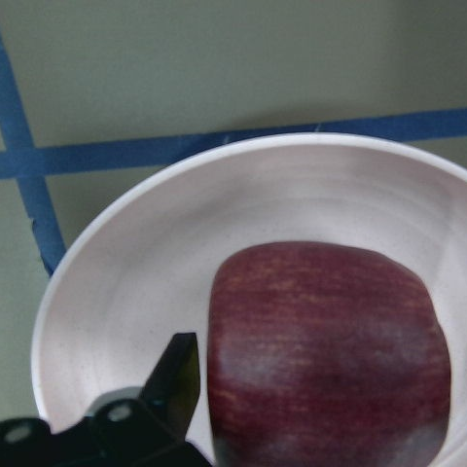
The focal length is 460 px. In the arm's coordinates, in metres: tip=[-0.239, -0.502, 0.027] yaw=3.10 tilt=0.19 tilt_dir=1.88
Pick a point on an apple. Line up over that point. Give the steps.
Apple: pixel (329, 372)
Going straight down, the gripper lands at: (326, 300)
Gap right in the image ≈ -0.007 m
Gap up in the image ≈ 0.024 m (measured parallel to the ground, though from here the point appears below the landing spot)
Image right, in the arm's axes = (cos(yaw), sin(yaw)) = (cos(3.10), sin(3.10)) = (-0.999, 0.042)
Image up, in the arm's axes = (-sin(yaw), cos(yaw)) = (-0.042, -0.999)
Move = gap right × image right + gap up × image up = -0.007 × (-0.999, 0.042) + 0.024 × (-0.042, -0.999) = (0.006, -0.024) m
New position = tip + move = (-0.239, -0.502) + (0.006, -0.024) = (-0.233, -0.526) m
Distance to move = √(0.006² + (-0.024)²) = 0.025 m
Lined up already (within 0.02 m)? 0.025 ≥ 0.02, so no
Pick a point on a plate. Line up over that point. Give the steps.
Plate: pixel (130, 286)
Going straight down, the gripper lands at: (326, 300)
Gap right in the image ≈ -0.074 m
Gap up in the image ≈ 0.015 m
Image right, in the arm's axes = (cos(yaw), sin(yaw)) = (cos(3.10), sin(3.10)) = (-0.999, 0.042)
Image up, in the arm's axes = (-sin(yaw), cos(yaw)) = (-0.042, -0.999)
Move = gap right × image right + gap up × image up = -0.074 × (-0.999, 0.042) + 0.015 × (-0.042, -0.999) = (0.073, -0.018) m
New position = tip + move = (-0.239, -0.502) + (0.073, -0.018) = (-0.166, -0.520) m
Distance to move = √(0.073² + (-0.018)²) = 0.075 m
Lined up already (within 0.02 m)? 0.075 ≥ 0.02, so no
